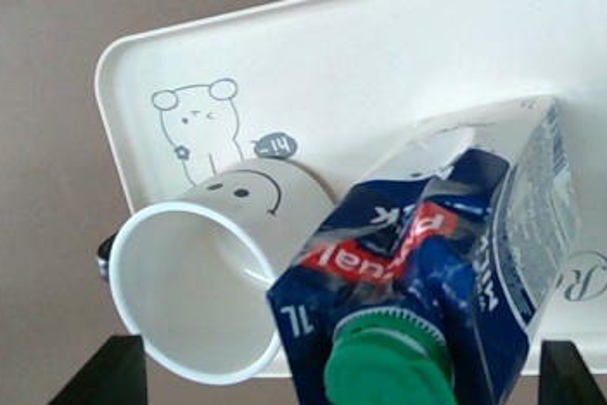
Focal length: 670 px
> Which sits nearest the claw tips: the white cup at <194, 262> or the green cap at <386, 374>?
the green cap
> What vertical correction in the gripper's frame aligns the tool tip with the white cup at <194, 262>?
down: 50 mm
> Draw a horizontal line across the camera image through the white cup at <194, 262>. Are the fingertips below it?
yes
